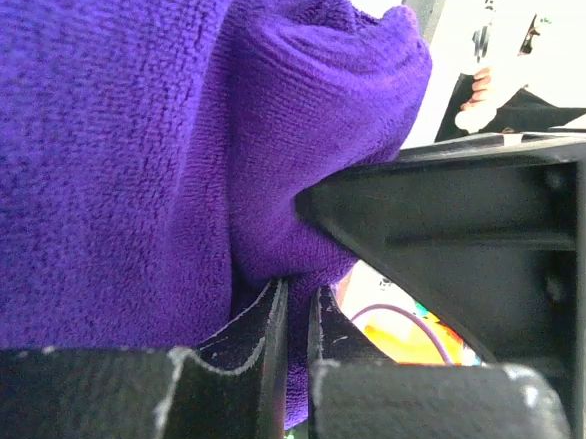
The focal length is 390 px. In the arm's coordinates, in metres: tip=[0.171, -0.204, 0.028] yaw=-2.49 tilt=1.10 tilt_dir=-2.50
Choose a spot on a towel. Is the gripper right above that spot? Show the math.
Towel: pixel (120, 145)
Going straight down, the gripper lands at: (303, 284)
Gap right in the picture ≈ -0.030 m
Gap up in the picture ≈ 0.078 m
Picture right, in the arm's axes = (cos(yaw), sin(yaw)) = (cos(-2.49), sin(-2.49)) = (-0.795, -0.606)
Picture up, in the arm's axes = (-sin(yaw), cos(yaw)) = (0.606, -0.795)
Move = gap right × picture right + gap up × picture up = -0.030 × (-0.795, -0.606) + 0.078 × (0.606, -0.795) = (0.071, -0.044) m
Target = tip + move = (0.171, -0.204) + (0.071, -0.044) = (0.242, -0.248) m
Length of the move = √(0.071² + (-0.044)²) = 0.084 m
Lined up (within 0.02 m)? 0.084 ≥ 0.02, so no
